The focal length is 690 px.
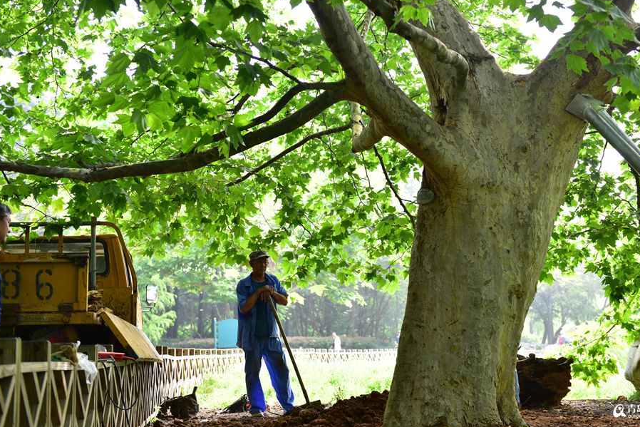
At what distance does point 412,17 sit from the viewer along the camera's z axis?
16.2ft

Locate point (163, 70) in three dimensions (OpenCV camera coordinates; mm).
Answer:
(-1103, -1011, 4870)

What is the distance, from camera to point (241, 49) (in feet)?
15.6

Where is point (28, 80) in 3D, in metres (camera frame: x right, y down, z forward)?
(-4.58, -2.09, 10.91)

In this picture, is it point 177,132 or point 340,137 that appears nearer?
point 177,132

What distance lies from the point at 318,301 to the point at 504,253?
204 ft

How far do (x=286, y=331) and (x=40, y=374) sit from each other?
63980 mm

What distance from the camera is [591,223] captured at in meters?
9.64

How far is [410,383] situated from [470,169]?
1872 mm

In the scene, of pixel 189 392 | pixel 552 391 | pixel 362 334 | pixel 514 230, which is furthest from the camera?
pixel 362 334

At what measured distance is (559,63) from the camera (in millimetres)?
6289

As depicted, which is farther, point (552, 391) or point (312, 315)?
point (312, 315)

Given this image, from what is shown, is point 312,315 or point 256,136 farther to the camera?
point 312,315

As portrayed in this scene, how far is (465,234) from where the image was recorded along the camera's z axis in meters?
5.85

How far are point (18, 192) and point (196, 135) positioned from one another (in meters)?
3.57

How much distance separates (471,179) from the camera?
5889mm

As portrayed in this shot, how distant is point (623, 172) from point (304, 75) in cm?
742

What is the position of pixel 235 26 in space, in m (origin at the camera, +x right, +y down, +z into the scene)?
(-1.09, -2.40, 8.86)

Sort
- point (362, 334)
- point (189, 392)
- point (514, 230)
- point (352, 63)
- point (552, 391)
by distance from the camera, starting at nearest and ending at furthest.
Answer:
point (352, 63)
point (514, 230)
point (552, 391)
point (189, 392)
point (362, 334)

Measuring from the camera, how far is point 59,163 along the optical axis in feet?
24.6

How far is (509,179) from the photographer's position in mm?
6010

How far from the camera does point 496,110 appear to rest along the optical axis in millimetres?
6253

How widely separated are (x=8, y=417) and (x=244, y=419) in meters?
5.40
